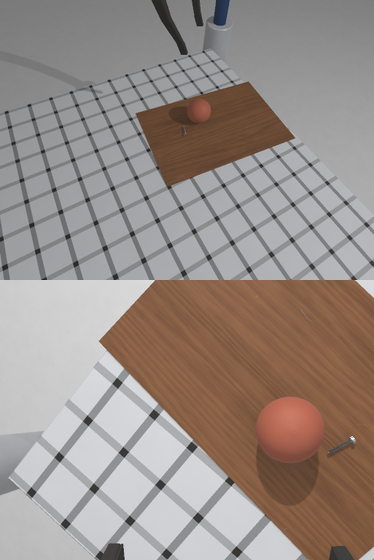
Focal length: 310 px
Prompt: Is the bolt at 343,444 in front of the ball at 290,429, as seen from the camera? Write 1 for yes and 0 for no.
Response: 0

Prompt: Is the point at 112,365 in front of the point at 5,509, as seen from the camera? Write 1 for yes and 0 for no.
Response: 1

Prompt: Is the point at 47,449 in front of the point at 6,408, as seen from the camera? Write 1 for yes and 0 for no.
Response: 1

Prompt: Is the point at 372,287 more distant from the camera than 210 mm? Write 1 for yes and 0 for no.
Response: 1

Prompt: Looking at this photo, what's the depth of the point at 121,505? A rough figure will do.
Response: 323 mm

